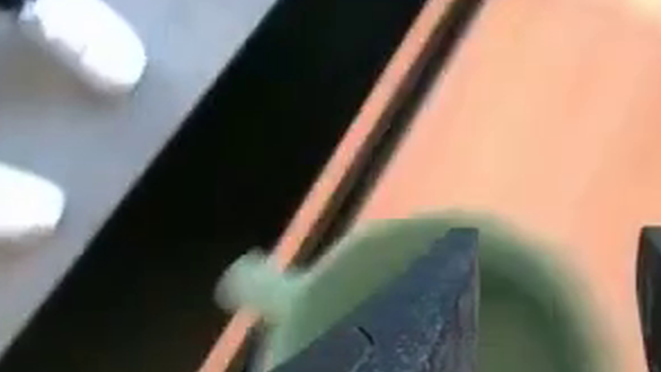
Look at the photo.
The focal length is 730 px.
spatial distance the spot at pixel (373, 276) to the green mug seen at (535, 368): 4.9 cm
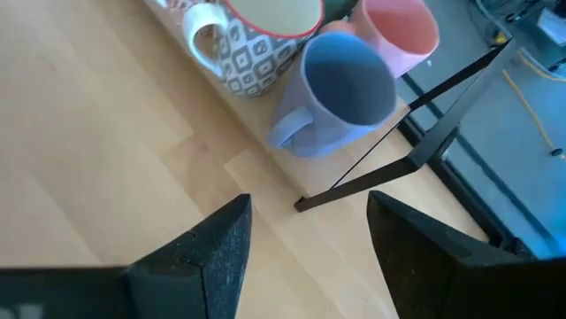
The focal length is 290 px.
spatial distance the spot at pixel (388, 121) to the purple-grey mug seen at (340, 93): 11.1 cm
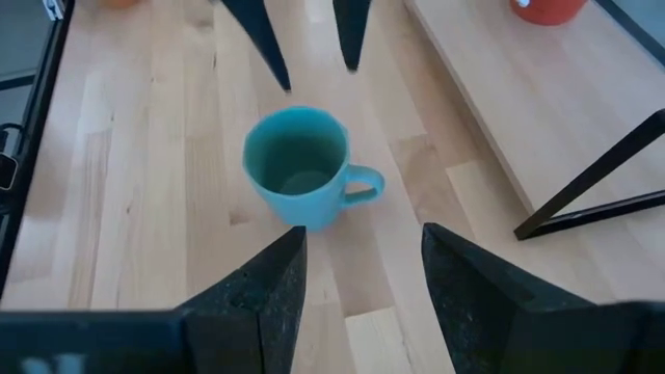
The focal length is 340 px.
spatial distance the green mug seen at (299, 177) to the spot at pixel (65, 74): 40.1 cm
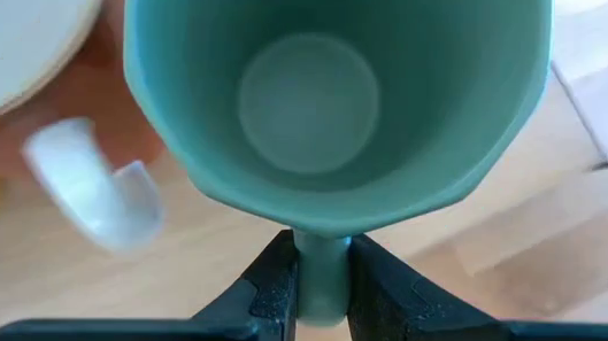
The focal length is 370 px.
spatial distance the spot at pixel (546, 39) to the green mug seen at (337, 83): 6.4 cm
